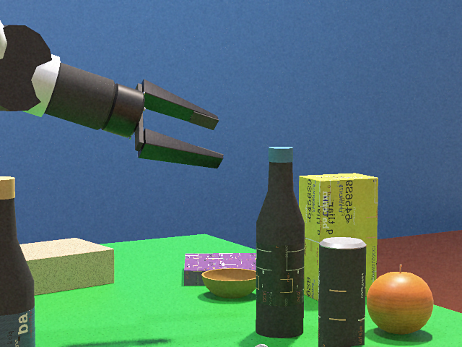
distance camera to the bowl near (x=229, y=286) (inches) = 53.4
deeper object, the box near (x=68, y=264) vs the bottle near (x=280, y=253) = box
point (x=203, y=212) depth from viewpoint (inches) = 200.8
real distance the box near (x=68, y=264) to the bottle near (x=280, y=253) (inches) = 15.7
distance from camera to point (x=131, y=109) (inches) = 45.1
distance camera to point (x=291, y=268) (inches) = 46.2
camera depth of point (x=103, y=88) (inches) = 44.7
